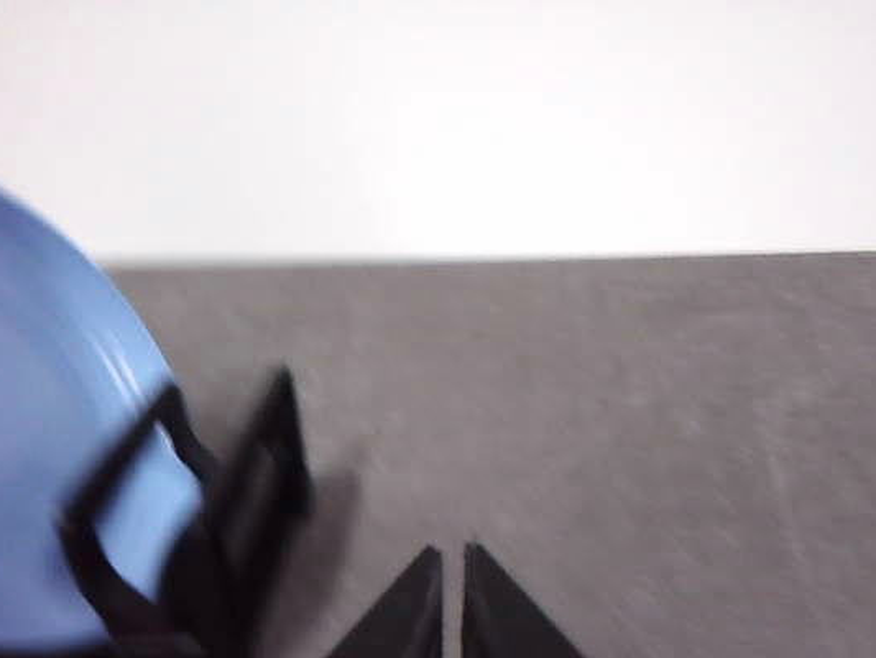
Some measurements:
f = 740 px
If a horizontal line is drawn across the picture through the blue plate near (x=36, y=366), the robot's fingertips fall below it.
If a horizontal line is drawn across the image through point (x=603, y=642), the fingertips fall above it.
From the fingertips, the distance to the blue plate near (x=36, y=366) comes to 288 millimetres.
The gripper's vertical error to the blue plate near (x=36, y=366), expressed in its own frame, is 39 millimetres down.
